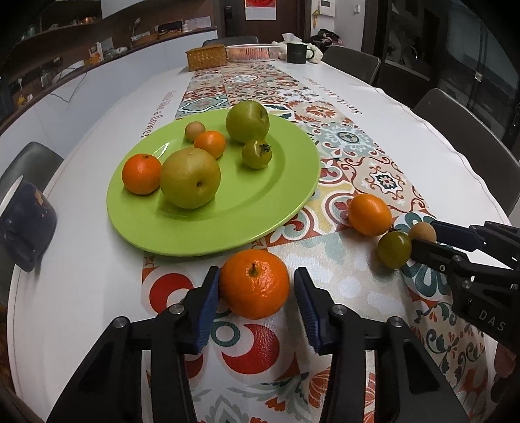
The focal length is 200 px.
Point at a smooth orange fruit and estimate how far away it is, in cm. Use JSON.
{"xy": [253, 284], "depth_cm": 9.8}
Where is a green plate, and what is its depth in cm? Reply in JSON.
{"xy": [252, 203], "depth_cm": 15.7}
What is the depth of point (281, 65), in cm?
60.5
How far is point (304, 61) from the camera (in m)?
0.64
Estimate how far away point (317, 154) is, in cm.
18.1
